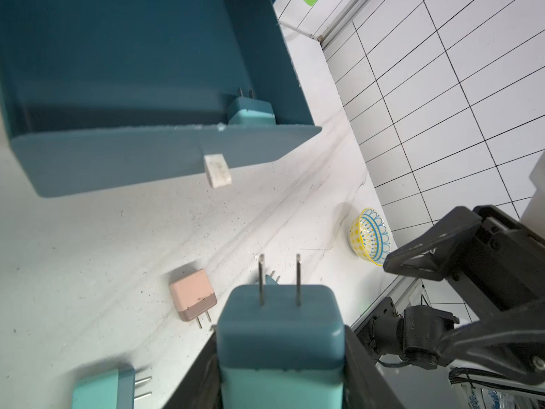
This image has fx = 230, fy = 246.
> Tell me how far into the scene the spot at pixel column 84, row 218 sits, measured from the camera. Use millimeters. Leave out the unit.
251
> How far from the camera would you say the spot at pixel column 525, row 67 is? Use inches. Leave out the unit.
18.2
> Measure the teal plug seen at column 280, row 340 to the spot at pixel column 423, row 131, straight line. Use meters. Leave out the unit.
0.710
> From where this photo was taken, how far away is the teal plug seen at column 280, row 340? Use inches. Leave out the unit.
2.7
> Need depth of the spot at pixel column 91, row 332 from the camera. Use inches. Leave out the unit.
9.1
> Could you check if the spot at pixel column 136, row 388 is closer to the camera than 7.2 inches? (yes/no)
No
